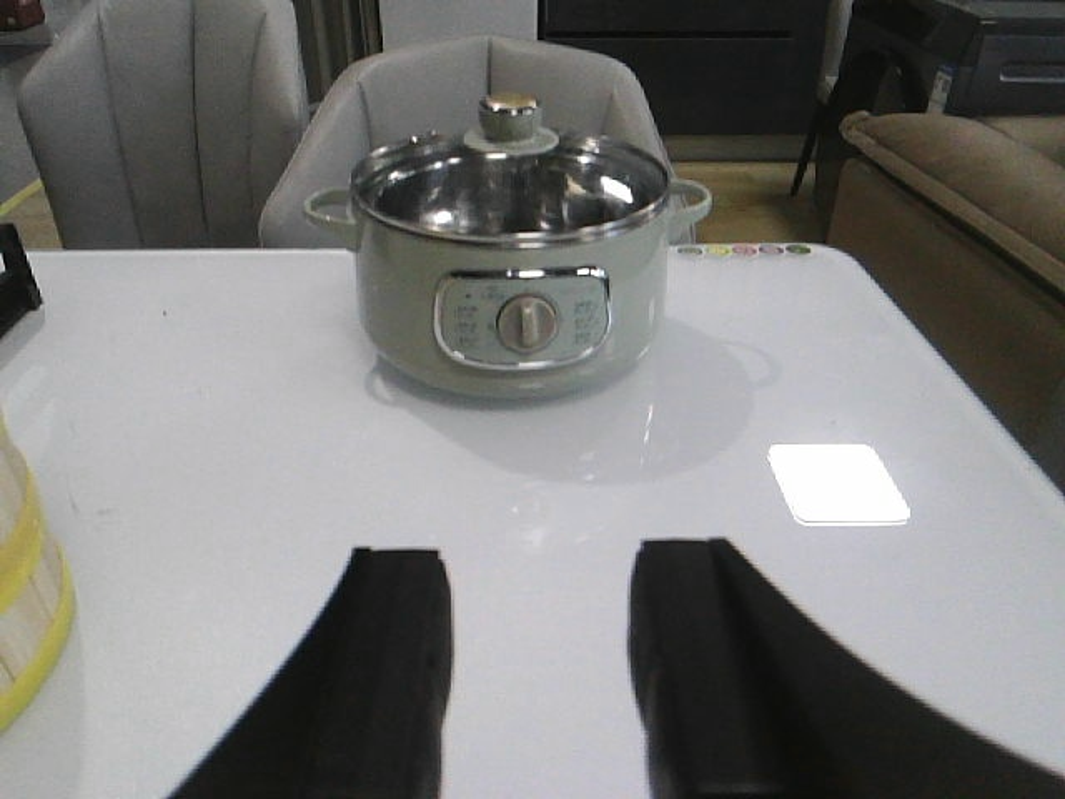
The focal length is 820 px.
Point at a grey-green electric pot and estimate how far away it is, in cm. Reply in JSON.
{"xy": [508, 240], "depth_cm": 52.1}
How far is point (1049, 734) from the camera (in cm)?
39.1
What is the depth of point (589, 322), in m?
0.558
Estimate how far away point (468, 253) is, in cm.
52.6
